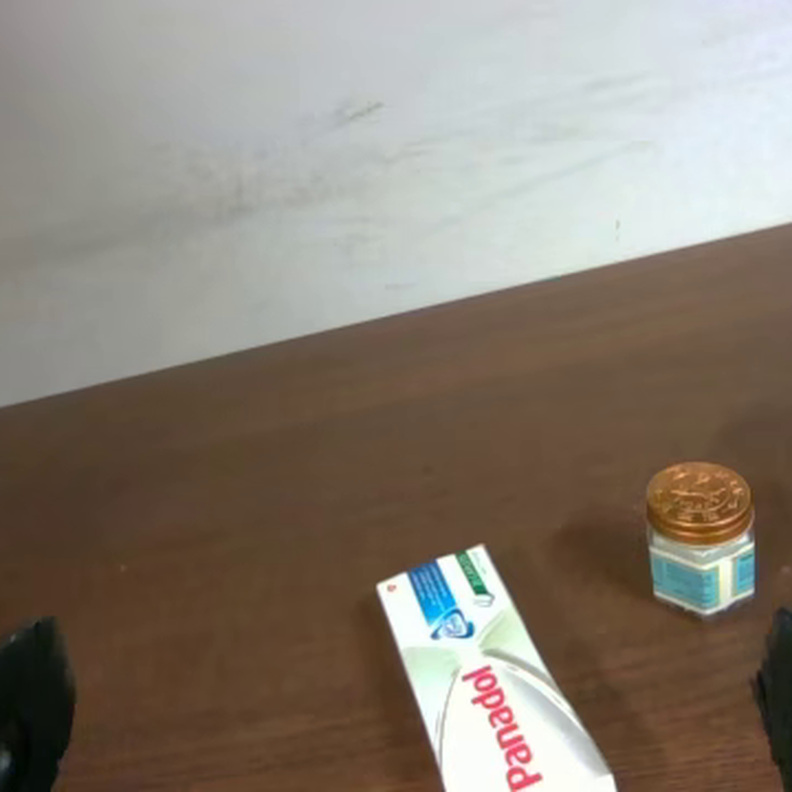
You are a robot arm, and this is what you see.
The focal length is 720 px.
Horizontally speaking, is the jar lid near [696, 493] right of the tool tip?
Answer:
Yes.
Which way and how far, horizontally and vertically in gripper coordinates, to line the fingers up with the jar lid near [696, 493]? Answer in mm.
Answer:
107 millimeters to the right and 84 millimeters down.
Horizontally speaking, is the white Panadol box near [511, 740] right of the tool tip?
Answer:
Yes.
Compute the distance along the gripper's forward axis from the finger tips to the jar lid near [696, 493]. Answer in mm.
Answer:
163 millimeters.
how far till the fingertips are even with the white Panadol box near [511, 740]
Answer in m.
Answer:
0.090 meters.
